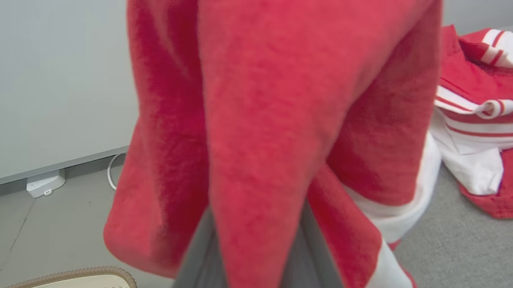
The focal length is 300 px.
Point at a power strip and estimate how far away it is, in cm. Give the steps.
Position in the image: (44, 183)
Edge pixels: (26, 189), (64, 179)
Span in pixels = sqrt((64 - 26)^2 + (189 - 179)^2) = 39 px
True span ≈ 10.2 cm
Distance = focal length * true span / span in pixels = 300 * 10.2 / 39 = 78.5 cm
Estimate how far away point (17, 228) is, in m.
0.750
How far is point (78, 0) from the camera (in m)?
0.562
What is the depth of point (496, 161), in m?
0.227
